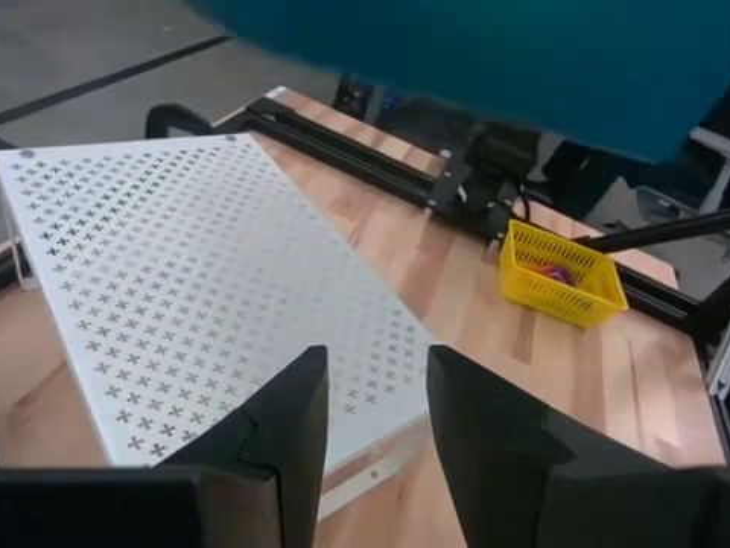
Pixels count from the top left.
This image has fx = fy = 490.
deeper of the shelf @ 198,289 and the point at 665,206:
point at 665,206
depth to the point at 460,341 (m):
0.57
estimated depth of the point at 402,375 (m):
0.32
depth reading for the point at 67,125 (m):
2.04
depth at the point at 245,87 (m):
2.79
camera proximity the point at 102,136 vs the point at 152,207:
point at 152,207
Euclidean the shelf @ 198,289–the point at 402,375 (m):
0.14
